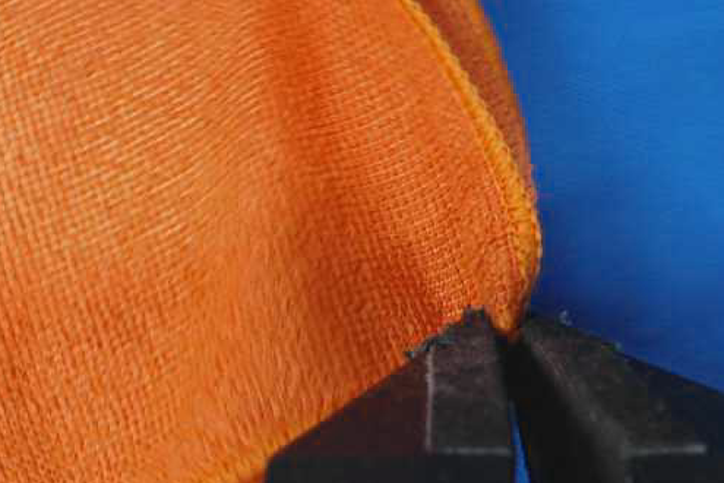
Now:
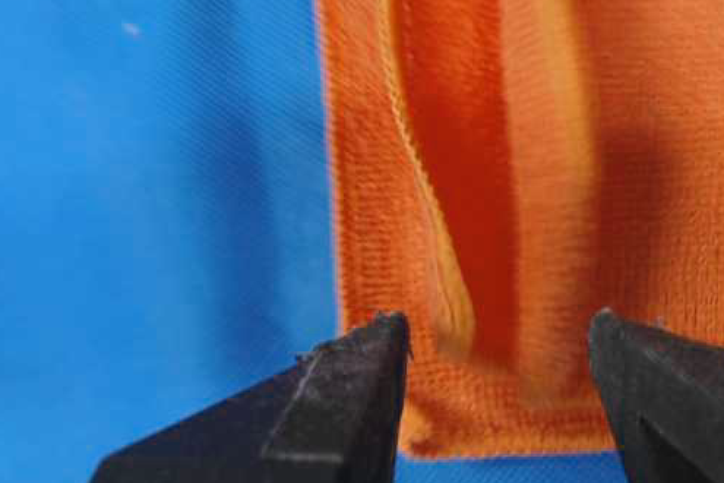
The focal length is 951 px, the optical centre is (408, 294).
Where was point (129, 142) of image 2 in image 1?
out of view
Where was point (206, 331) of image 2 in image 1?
out of view
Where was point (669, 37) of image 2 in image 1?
out of view
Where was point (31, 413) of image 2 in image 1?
out of view
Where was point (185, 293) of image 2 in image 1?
out of view
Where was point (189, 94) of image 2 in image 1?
out of view
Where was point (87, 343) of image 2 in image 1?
out of view
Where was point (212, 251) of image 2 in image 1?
out of view
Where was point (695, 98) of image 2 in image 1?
out of view
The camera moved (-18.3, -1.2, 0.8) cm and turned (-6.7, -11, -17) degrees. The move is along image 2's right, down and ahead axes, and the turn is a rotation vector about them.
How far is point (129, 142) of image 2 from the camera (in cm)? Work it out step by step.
Match in image 1: out of view, so can't triangulate
Estimated depth ≈ 21.8 cm
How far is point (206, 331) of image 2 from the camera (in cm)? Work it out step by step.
Match in image 1: out of view, so can't triangulate
Estimated depth ≈ 21.1 cm
